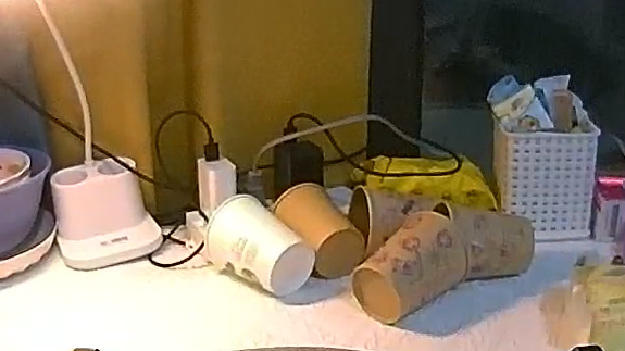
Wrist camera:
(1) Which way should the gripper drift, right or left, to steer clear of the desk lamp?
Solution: Right
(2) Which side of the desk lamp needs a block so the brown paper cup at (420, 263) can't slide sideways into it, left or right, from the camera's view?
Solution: Right
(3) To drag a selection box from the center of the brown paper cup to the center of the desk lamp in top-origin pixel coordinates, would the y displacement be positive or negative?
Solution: Negative
